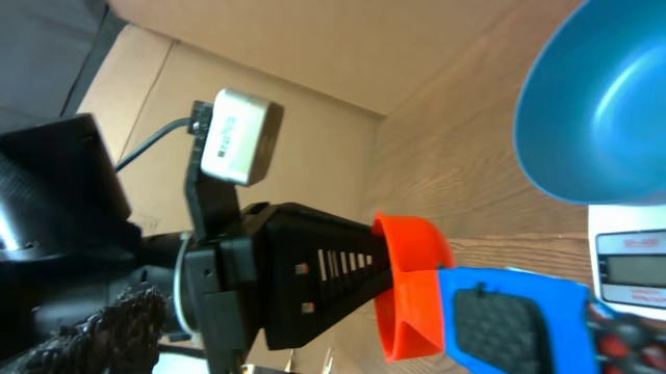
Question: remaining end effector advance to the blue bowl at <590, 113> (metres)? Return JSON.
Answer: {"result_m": 0.22}

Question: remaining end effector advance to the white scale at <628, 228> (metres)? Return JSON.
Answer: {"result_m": 0.16}

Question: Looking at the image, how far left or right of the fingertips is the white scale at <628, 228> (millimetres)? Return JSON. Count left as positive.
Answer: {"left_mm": -235}

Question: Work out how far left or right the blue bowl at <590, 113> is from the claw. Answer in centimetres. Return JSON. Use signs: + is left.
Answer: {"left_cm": -23}

